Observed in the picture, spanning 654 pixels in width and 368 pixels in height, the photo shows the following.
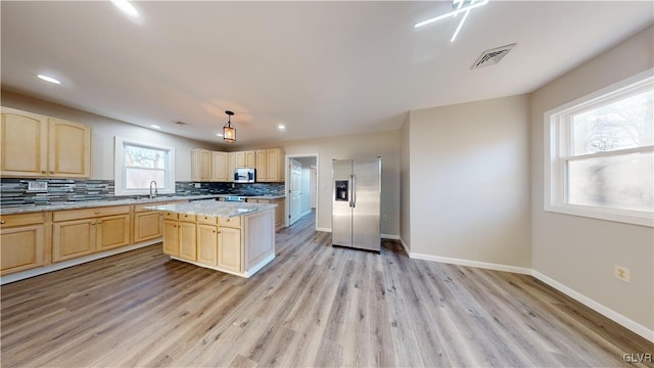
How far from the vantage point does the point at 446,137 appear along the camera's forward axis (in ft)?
9.43

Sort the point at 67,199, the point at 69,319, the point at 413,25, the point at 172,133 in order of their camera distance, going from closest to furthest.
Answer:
the point at 413,25, the point at 69,319, the point at 67,199, the point at 172,133

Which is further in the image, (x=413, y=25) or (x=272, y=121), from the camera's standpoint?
(x=272, y=121)

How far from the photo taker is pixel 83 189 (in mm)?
3137

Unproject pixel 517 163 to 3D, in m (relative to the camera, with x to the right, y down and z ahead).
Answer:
(2.66, -0.29, 2.58)

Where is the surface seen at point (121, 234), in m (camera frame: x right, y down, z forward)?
(-3.48, 0.85, 3.11)

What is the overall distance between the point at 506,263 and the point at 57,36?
216 inches

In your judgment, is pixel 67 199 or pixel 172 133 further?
pixel 172 133

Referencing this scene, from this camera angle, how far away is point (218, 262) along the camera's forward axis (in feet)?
8.38

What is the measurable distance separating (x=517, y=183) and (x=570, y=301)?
1400mm

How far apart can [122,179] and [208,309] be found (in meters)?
3.57

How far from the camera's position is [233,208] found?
2.81 m

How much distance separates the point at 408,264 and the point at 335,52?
2979 mm

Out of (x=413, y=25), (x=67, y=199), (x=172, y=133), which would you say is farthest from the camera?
(x=172, y=133)

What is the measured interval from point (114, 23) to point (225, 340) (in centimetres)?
260

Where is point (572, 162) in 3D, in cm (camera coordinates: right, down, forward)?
(284, -25, 213)

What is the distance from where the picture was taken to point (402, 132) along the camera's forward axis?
3955 millimetres

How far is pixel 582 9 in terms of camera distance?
130cm

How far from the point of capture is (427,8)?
4.20 feet

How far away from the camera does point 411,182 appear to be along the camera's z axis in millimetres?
3078

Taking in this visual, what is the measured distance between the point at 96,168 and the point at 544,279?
7.07 metres

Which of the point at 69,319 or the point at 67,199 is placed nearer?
the point at 69,319

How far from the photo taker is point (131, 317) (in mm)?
1708
